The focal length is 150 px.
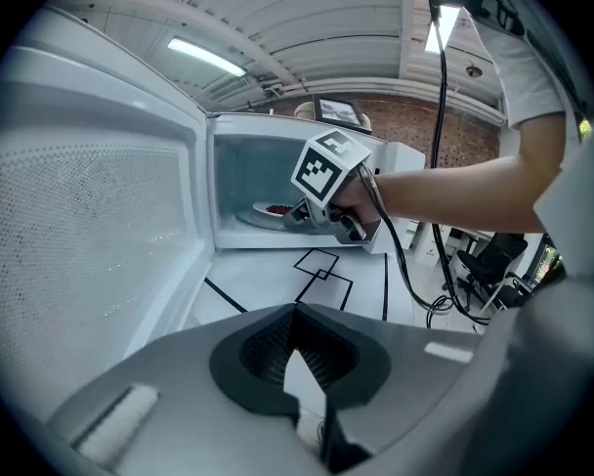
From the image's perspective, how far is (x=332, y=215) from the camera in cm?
20.3

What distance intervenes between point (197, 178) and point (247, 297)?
188 millimetres

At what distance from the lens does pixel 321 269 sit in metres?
0.29

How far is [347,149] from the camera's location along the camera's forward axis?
0.16m

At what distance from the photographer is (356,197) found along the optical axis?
186 mm

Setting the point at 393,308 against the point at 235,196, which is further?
the point at 235,196

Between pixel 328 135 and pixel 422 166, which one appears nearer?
pixel 328 135

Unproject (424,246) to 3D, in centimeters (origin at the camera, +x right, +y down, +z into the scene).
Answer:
(194.2, 14.5, 185.7)

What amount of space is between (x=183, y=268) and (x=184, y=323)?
70mm

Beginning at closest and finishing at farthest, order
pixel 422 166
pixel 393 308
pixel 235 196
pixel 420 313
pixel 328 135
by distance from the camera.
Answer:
pixel 328 135 < pixel 393 308 < pixel 422 166 < pixel 235 196 < pixel 420 313

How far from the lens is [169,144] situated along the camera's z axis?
11.3 centimetres

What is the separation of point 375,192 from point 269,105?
372.8cm

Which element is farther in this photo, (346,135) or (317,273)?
(317,273)

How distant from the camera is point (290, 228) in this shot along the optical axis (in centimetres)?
31.8

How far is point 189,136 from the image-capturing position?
0.14 m

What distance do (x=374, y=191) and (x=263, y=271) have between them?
0.22 m

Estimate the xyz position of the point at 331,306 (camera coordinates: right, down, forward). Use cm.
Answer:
(5.2, 10.4, 21.1)

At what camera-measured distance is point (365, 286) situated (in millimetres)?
252

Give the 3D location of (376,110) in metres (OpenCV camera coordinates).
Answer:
(1.333, -2.114, 1.827)

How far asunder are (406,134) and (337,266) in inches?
111.87

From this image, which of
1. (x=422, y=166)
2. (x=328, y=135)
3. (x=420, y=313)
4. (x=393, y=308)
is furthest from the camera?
(x=420, y=313)

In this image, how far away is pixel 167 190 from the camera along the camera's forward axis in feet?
0.42

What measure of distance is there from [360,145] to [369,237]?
0.436 feet
